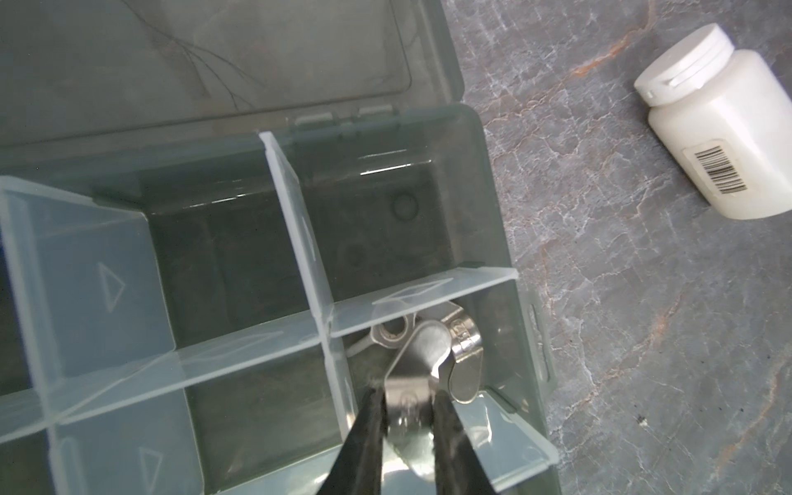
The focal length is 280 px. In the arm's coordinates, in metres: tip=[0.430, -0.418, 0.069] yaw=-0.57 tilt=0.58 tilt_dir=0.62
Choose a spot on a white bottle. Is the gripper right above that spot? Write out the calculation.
White bottle: at (713, 93)
Going straight down, the gripper lands at: (380, 356)
Offset right in the image ≈ 0.175 m
Offset up in the image ≈ 0.130 m
Image right, in the arm's axes = (cos(yaw), sin(yaw)) = (cos(-0.57), sin(-0.57)) = (0.842, -0.540)
Image up, in the arm's axes = (-sin(yaw), cos(yaw)) = (0.540, 0.842)
Move = offset right * image right + offset up * image up = 0.175 * (0.842, -0.540) + 0.130 * (0.540, 0.842) = (0.218, 0.015) m
Goal = tip + move = (0.430, -0.418) + (0.218, 0.015) = (0.648, -0.403) m
Distance to move = sqrt(0.218^2 + 0.015^2) = 0.219 m
Lined up (within 0.02 m)? 0.219 >= 0.02, so no
